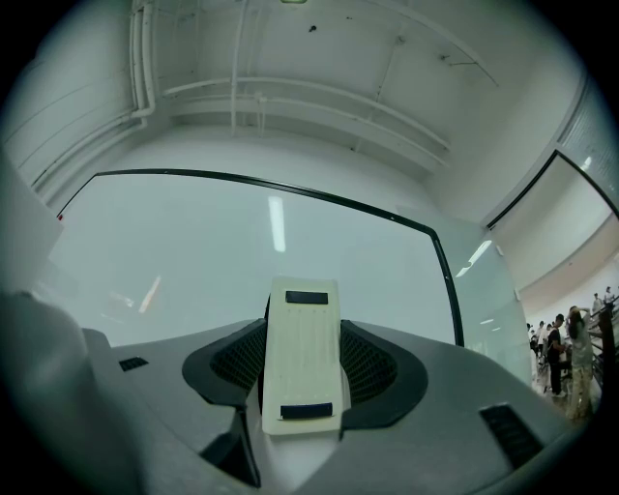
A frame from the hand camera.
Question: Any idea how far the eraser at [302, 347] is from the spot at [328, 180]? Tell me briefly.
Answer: Around 1.073 metres, point to point.

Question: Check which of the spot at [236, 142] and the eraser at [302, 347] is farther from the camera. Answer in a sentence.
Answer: The more distant is the spot at [236, 142].

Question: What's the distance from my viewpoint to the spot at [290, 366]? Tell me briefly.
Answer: Maybe 0.077 metres.

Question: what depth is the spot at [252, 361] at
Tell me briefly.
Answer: Estimated at 0.071 metres.

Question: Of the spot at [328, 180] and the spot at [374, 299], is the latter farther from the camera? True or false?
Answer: false

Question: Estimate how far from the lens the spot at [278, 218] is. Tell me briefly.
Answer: Estimated at 0.190 metres.

